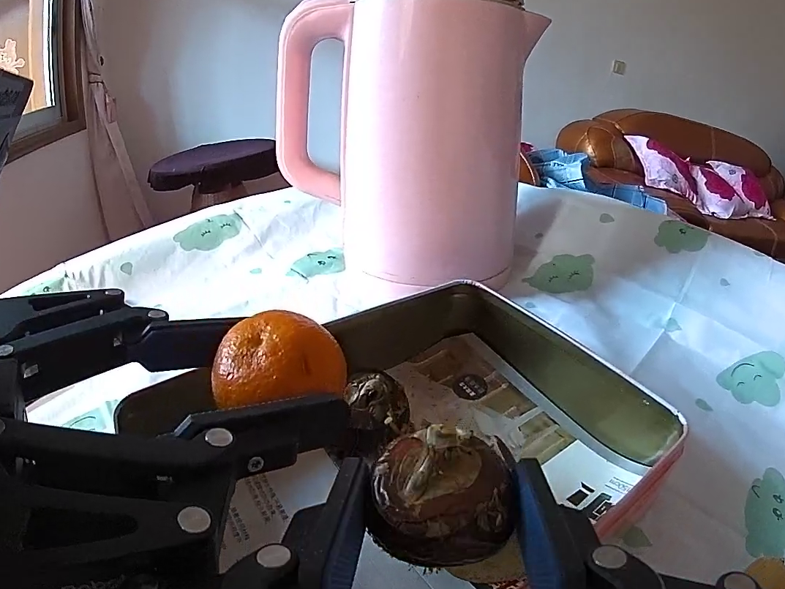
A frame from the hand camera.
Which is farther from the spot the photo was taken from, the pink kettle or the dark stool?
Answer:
the dark stool
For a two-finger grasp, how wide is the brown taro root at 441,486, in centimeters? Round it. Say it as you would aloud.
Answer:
four centimetres
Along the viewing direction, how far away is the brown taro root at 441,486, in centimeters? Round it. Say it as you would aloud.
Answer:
ten centimetres
